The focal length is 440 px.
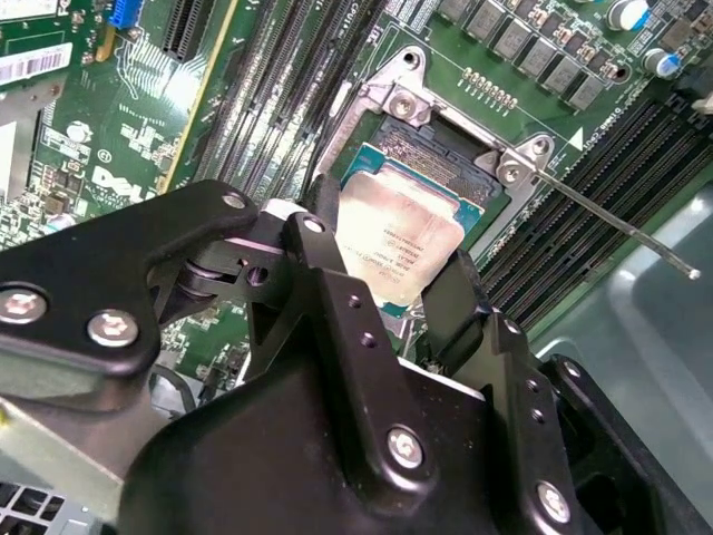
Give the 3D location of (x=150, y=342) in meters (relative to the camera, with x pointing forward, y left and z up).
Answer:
(0.065, 0.030, -0.012)

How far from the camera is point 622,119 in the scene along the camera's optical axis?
15.3 centimetres

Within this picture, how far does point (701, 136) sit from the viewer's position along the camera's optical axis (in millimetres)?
151

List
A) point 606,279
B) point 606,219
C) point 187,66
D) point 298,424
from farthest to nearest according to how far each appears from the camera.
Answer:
point 606,279 > point 187,66 > point 606,219 > point 298,424

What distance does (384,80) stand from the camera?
0.488 feet

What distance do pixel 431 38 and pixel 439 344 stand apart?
98 mm

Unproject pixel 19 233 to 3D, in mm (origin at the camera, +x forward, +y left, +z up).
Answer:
(191, 147, 13)

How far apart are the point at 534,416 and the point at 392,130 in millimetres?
106

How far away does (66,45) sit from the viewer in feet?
0.390

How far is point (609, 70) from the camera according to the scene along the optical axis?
14.4 cm

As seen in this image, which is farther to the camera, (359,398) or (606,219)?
(606,219)

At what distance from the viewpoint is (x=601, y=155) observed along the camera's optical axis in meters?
0.156

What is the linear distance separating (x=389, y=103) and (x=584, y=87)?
6.3 cm

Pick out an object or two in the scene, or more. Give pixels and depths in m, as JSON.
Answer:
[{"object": "cpu", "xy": [403, 229], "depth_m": 0.148}]

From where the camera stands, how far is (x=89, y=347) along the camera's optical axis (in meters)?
0.059

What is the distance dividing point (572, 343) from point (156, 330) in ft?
0.583

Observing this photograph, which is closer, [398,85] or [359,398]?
[359,398]

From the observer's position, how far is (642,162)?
0.519 feet
